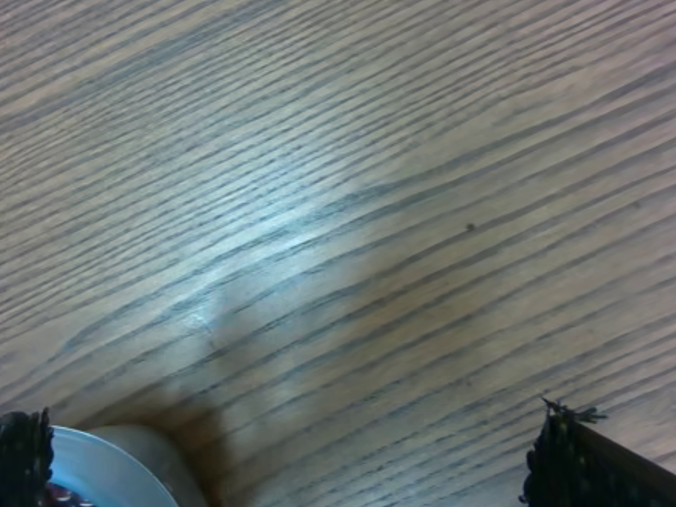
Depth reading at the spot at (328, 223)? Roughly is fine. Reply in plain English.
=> The spot at (328, 223) sits about 0.19 metres away.
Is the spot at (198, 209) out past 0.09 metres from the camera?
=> Yes
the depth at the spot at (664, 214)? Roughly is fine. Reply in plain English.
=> I'd say 0.19 metres.
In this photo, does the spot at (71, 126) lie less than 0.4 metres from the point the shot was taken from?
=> Yes
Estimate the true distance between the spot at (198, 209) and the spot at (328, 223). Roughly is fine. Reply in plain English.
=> Best guess: 0.05 metres.
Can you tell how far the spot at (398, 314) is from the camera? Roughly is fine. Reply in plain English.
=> About 0.19 metres from the camera.
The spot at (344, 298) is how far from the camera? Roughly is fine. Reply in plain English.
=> Close to 0.19 metres.
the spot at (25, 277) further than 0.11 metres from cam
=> Yes
